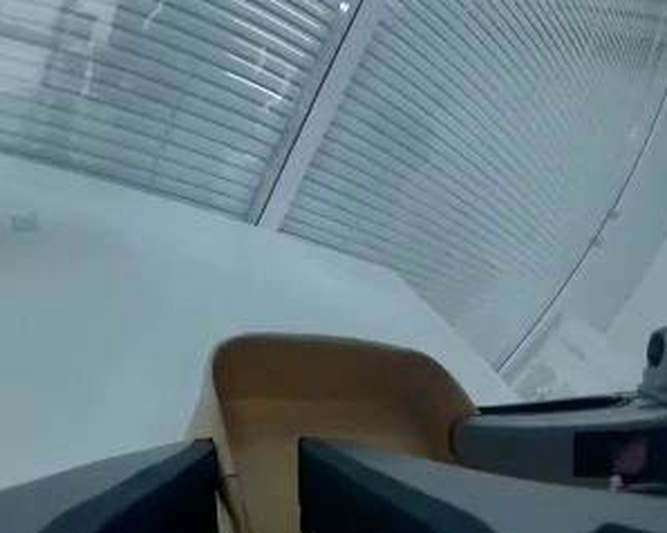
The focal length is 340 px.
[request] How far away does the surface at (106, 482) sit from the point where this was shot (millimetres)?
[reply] approx. 51mm
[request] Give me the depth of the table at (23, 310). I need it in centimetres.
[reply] approx. 14.8cm
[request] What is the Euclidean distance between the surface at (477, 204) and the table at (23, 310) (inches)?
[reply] approx. 29.2in
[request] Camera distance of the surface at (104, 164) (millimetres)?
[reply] approx. 344mm
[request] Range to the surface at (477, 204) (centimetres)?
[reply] approx. 69.2cm
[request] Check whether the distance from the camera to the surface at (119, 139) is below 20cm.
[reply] no
